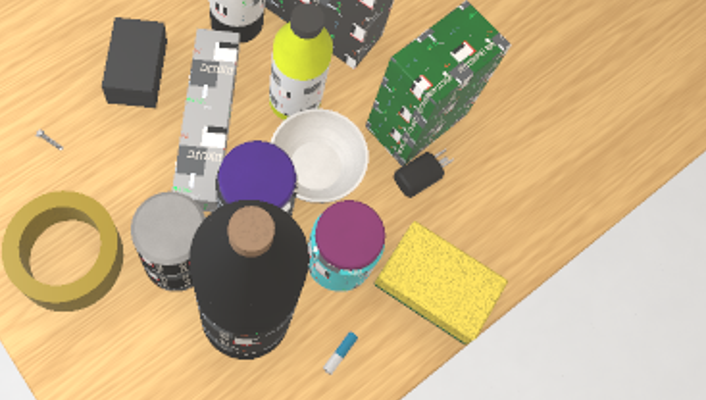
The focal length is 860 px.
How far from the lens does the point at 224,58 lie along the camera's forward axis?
34.97 inches

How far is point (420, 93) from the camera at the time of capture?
30.33 inches

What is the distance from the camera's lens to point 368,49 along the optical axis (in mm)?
939

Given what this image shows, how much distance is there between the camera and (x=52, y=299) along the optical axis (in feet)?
2.570

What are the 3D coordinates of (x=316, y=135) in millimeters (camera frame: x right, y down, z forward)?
(-39, -69, 907)

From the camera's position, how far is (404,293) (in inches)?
33.18

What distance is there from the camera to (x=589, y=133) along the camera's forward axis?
0.958m

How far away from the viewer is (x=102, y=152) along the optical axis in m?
0.880

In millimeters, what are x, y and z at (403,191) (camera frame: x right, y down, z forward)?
(51, -10, 903)

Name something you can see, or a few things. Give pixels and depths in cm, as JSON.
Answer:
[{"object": "box", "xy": [206, 116], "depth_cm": 86.6}, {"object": "can", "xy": [166, 237], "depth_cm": 73.9}, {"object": "jar", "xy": [345, 245], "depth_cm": 78.1}]

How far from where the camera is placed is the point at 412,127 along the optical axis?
83.2 cm
